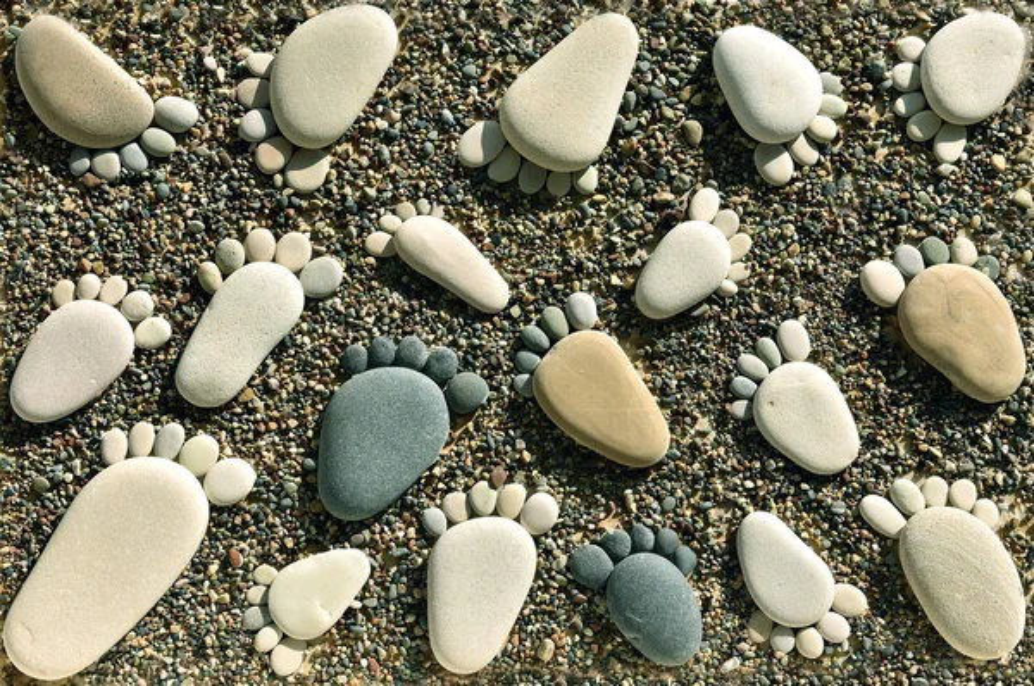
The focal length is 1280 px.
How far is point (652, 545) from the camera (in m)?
0.754
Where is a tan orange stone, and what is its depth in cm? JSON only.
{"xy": [964, 331], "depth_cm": 75.6}
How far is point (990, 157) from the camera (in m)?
0.783
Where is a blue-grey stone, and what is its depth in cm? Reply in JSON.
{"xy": [378, 440], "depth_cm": 73.6}
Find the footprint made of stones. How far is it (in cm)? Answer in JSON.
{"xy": [481, 569], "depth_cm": 74.1}
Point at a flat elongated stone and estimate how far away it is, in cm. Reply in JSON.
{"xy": [571, 95], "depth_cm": 75.2}
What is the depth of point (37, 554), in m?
0.746
